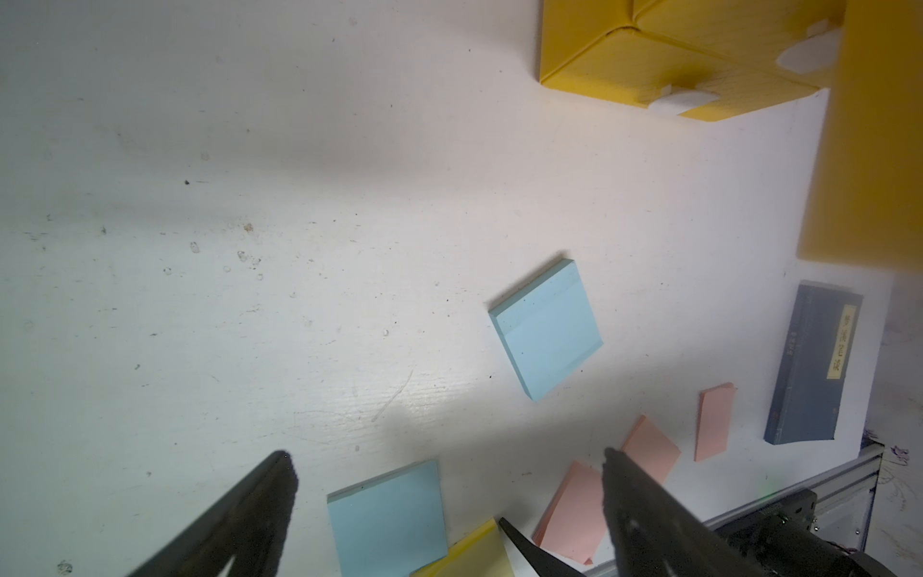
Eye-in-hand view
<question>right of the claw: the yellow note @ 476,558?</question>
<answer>Yes.</answer>
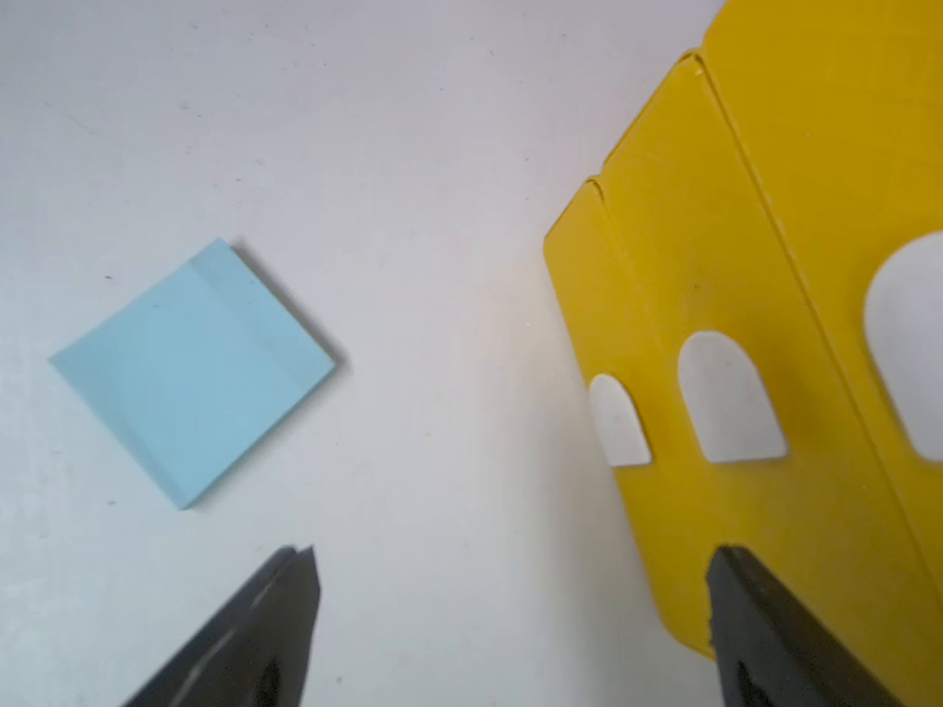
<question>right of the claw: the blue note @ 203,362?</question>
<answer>No.</answer>
